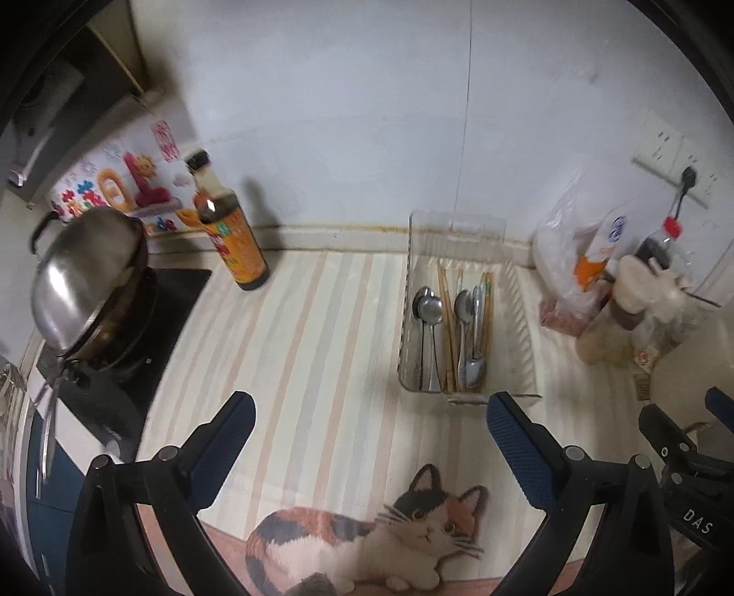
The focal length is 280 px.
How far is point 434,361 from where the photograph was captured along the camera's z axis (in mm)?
352

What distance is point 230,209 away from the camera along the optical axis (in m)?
0.324

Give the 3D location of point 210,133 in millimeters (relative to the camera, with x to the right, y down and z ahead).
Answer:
(-237, -267, 309)

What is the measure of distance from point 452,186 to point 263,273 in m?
0.319

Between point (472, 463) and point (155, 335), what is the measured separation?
21.19 inches

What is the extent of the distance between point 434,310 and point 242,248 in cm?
29.0

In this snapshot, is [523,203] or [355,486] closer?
[355,486]

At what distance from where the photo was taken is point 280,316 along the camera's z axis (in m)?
0.409

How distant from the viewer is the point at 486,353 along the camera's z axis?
0.350m

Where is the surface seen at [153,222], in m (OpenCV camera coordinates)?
(-0.487, -0.201, 0.475)

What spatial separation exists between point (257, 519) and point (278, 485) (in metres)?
0.057

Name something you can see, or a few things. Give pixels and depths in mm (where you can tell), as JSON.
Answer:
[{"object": "sauce bottle", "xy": [230, 229], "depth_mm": 339}, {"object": "clear plastic bin", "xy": [514, 294]}, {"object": "steel lid", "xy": [87, 284]}]

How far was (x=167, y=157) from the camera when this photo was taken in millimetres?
340

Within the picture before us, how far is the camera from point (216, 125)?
0.981 feet

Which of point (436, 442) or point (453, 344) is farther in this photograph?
point (453, 344)

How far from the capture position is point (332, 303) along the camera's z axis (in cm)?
41.5

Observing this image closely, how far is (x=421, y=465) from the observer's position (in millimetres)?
281

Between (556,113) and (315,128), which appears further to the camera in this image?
(315,128)
